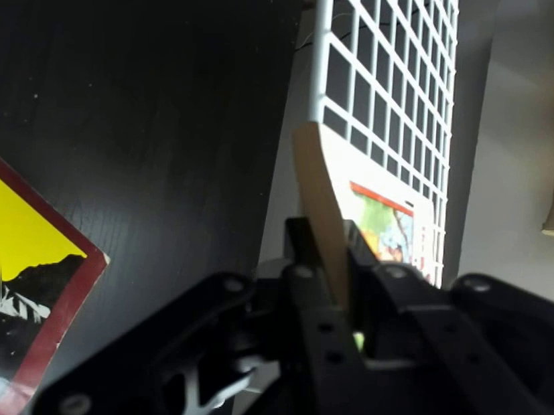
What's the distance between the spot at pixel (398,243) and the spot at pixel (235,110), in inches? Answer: 11.2 in.
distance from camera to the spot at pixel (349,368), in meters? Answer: 0.087 m.
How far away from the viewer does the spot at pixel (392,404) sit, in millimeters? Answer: 87 mm.
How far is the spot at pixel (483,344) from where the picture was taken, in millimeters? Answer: 97 mm.
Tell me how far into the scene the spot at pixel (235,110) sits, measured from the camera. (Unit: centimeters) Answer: 48.5 cm.
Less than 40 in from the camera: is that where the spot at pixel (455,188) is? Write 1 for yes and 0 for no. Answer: 1
